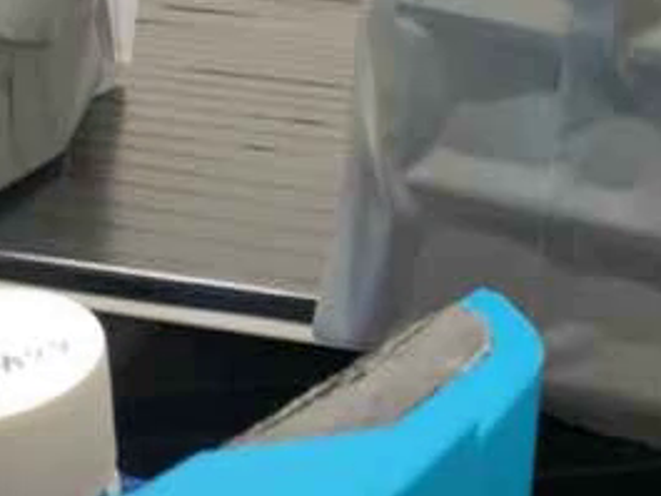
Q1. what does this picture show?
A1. A blue gripper finger with a worn grey pad is in front of a grey stack of thin layers, with a white round-topped object on the left and clear plastic sheeting or a bag on the right.

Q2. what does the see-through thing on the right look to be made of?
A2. thin clear plastic

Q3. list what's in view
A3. blue gripper finger, white round-topped object, stack of thin layers, clear plastic

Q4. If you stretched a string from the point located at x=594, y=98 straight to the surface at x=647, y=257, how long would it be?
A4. It comes to 3.4 centimeters.

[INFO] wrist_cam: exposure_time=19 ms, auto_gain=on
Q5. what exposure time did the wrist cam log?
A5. The logged exposure time is 19 ms.

